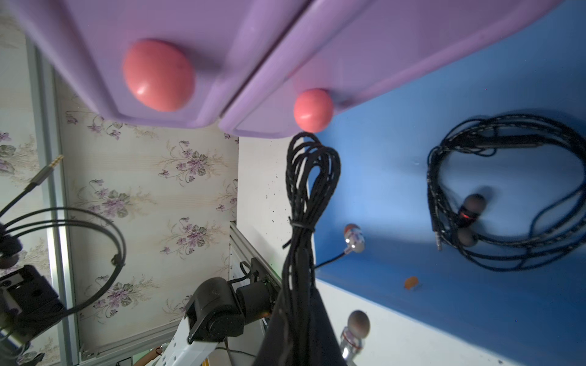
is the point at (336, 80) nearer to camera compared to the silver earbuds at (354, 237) yes
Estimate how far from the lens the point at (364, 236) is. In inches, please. 8.7 inches
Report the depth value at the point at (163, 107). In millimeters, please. 70 millimeters
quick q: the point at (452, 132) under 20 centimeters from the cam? yes
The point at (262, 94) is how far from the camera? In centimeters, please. 9.9 centimeters
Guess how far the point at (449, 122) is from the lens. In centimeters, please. 15.5 centimeters
